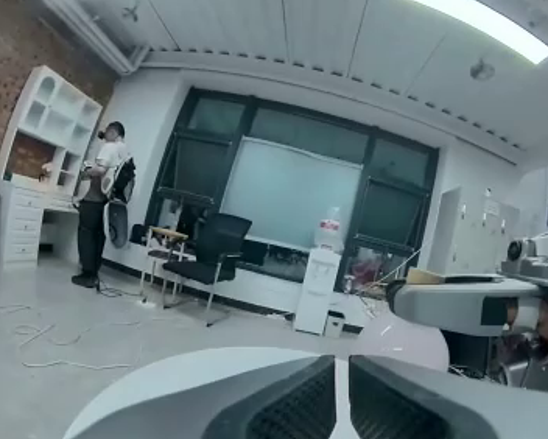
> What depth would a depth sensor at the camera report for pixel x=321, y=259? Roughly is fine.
~7 ft
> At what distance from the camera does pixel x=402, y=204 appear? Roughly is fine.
~9 ft
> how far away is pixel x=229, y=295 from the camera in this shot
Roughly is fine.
~8 ft
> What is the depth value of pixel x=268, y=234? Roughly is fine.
~9 ft
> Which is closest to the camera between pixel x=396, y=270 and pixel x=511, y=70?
Pixel x=511, y=70
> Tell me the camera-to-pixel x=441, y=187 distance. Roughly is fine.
~8 ft
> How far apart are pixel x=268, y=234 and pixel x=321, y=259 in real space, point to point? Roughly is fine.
~3 ft
